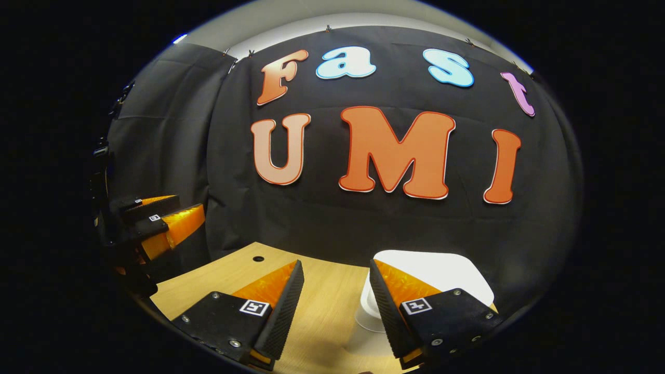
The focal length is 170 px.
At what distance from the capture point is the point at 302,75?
48.0 centimetres

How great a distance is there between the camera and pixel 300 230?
65.5 centimetres

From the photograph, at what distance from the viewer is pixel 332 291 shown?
471mm

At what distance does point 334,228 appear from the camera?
60.2 cm

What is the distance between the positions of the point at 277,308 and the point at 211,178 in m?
0.774

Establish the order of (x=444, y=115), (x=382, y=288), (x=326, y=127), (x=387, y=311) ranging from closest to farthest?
(x=387, y=311), (x=382, y=288), (x=444, y=115), (x=326, y=127)

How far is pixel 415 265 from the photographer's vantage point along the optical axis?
0.855ft

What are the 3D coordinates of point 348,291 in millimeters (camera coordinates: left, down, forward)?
(-49, 382, 471)

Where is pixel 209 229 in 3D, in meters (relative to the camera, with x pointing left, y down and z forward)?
(0.636, 0.219, 0.661)

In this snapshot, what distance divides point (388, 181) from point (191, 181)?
85.3 cm

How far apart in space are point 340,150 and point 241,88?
633mm

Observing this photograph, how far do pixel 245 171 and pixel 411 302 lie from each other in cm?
75.6

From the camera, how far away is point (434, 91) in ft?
1.148

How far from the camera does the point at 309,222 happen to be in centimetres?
62.8

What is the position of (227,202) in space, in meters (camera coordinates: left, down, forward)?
(0.484, 0.058, 0.652)

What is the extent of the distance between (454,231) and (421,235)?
0.416ft

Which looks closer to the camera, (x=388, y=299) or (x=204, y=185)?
(x=388, y=299)

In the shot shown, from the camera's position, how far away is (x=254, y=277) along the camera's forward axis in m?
0.493

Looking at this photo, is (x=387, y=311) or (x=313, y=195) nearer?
(x=387, y=311)

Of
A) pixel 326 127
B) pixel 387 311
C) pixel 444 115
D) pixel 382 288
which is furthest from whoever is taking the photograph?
pixel 326 127

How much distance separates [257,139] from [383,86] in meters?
0.522

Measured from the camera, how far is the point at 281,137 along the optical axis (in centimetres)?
56.6

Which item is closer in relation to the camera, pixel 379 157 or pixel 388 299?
pixel 388 299
